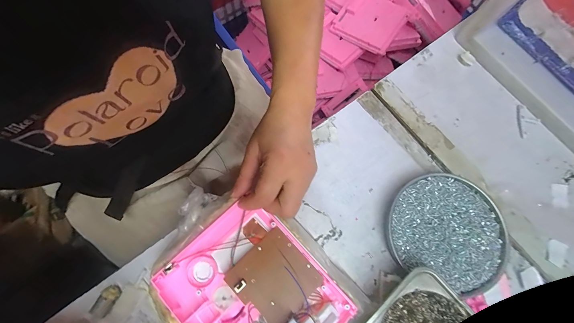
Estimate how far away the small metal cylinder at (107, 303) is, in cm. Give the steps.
Opposite edges: (116, 284), (94, 319)
True span ~ 4.4 cm
Span in pixels = sqrt((116 - 94)**2 + (319 - 284)**2) = 41 px
Focal length ~ 260 px
Distance = focal length * true span / span in pixels = 260 * 4.4 / 41 = 27.9 cm
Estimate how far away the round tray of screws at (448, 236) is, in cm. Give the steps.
Opposite edges: (461, 178), (462, 298)
True span ~ 14.5 cm
Span in pixels = sqrt((462 - 461)**2 + (298 - 178)**2) = 120 px
Distance = focal length * true span / span in pixels = 260 * 14.5 / 120 = 31.4 cm
